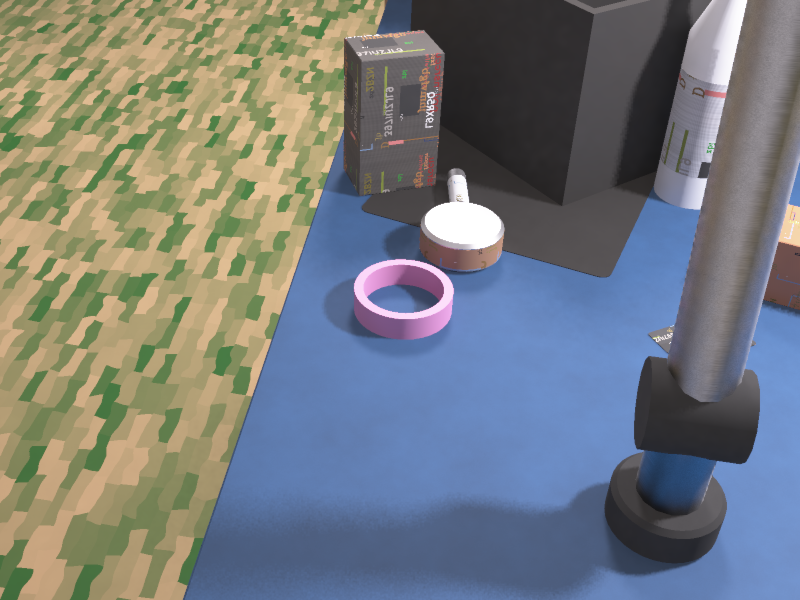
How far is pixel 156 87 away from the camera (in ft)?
8.925

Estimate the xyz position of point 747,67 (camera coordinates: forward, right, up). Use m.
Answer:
(0.541, 0.195, 0.131)

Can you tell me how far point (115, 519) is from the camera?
1.507m

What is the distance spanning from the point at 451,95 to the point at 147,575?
0.828 meters

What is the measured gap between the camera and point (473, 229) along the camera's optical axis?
3.168 feet

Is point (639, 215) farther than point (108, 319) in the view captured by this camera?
No

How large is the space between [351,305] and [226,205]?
139.2cm

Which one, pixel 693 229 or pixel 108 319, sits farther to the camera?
pixel 108 319

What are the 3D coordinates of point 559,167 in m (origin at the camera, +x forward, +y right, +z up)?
(1.056, 0.175, 0.145)

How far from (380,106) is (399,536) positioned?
1.602 feet

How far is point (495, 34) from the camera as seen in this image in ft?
3.519

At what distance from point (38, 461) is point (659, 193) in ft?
3.591

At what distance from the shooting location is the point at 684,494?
671 millimetres

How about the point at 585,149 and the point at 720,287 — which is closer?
the point at 720,287

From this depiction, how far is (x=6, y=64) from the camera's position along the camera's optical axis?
2801 mm

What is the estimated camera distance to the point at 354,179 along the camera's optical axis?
108.1 cm

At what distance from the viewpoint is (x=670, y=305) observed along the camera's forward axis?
0.938 metres
